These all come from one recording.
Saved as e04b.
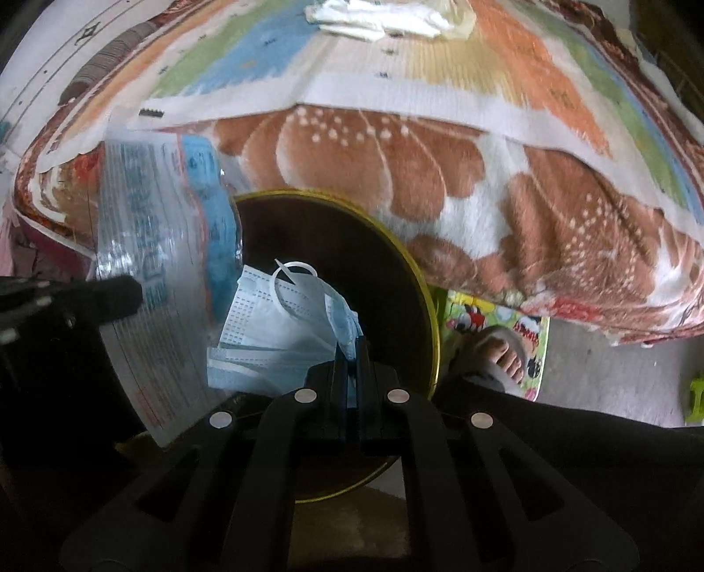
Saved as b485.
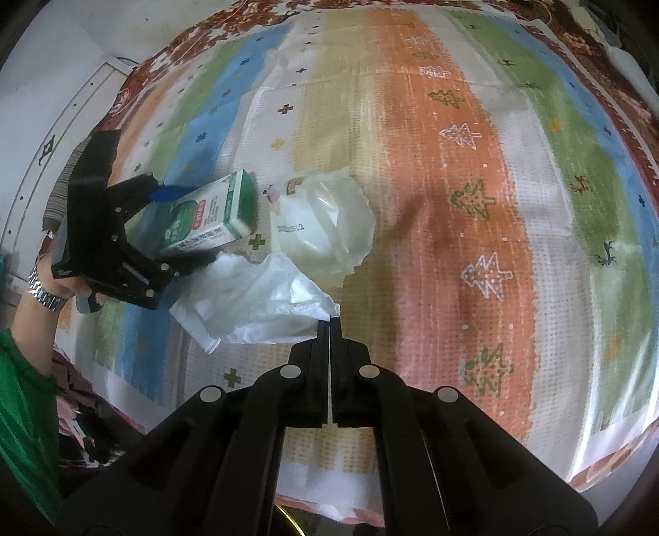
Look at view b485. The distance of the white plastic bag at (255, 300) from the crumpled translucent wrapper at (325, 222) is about 59 millimeters.
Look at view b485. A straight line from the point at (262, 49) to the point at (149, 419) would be 657 millimeters long.
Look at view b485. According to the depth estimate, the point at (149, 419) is 185 millimeters from the camera.
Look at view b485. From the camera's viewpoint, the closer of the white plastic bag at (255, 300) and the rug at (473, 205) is the white plastic bag.
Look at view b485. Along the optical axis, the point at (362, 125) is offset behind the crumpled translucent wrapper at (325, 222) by 83 millimeters.
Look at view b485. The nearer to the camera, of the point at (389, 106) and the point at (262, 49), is the point at (389, 106).
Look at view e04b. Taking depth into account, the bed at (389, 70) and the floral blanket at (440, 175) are 102 millimeters apart.
